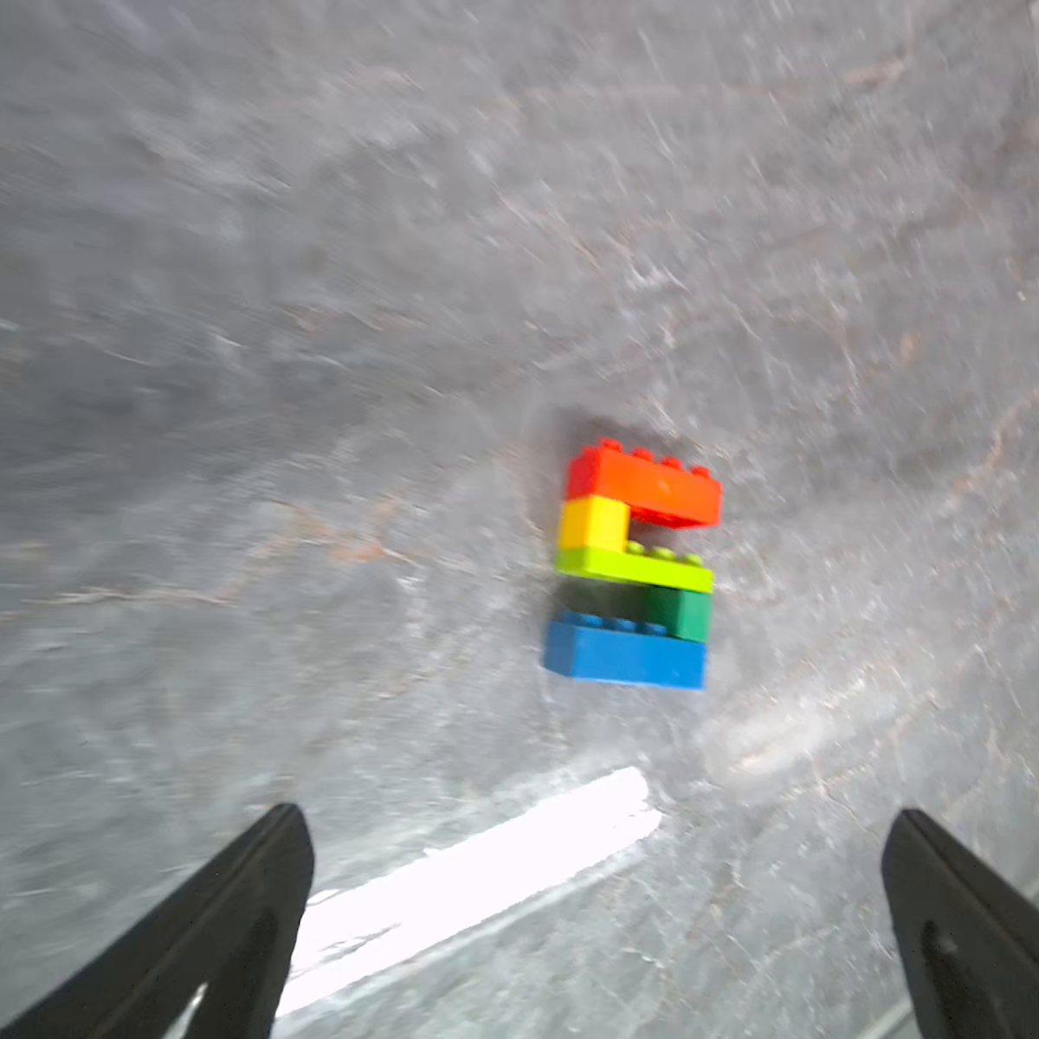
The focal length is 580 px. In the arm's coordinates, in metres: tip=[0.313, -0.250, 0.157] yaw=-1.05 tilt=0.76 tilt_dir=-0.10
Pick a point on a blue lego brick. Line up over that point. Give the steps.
Blue lego brick: at (595, 647)
Where the gripper would land: (403, 702)
Error right in the picture ≈ 0.068 m
Error up in the picture ≈ 0.018 m
Picture right, in the arm's axes = (cos(yaw), sin(yaw)) = (cos(-1.05), sin(-1.05)) = (0.498, -0.867)
Picture up, in the arm's axes = (-sin(yaw), cos(yaw)) = (0.867, 0.498)
Move = error right · picture right + error up · picture up = 0.068 · (0.498, -0.867) + 0.018 · (0.867, 0.498) = (0.049, -0.050) m
Goal = tip + move = (0.313, -0.250) + (0.049, -0.050) = (0.362, -0.300) m
Length of the move = √(0.049² + (-0.050)²) = 0.070 m
Lined up before moving (within 0.02 m)? 0.070 ≥ 0.02, so no
